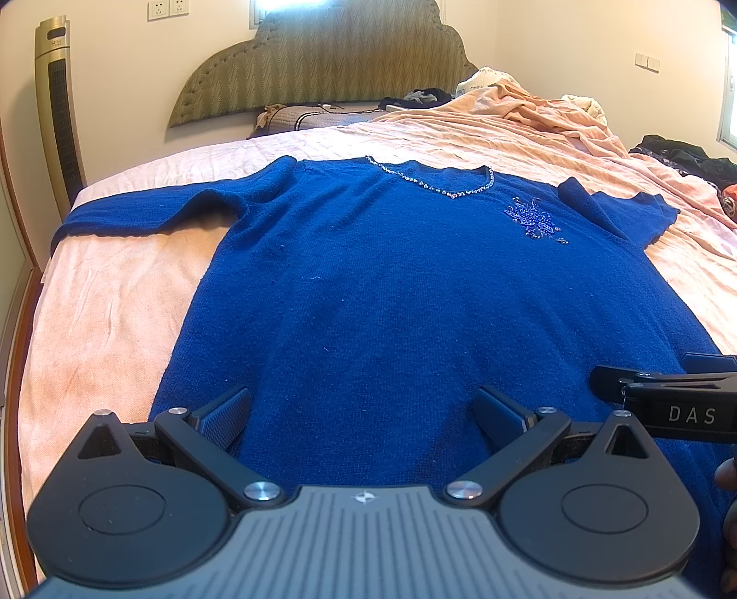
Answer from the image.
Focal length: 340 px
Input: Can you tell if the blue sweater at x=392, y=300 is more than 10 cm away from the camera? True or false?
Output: True.
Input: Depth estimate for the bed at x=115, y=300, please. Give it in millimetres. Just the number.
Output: 188
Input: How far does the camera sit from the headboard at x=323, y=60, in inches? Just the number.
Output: 50.3
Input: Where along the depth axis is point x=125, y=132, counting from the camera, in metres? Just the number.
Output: 0.973
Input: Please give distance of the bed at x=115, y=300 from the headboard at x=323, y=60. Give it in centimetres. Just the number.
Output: 156.5
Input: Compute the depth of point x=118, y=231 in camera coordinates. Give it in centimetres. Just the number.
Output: 26.4
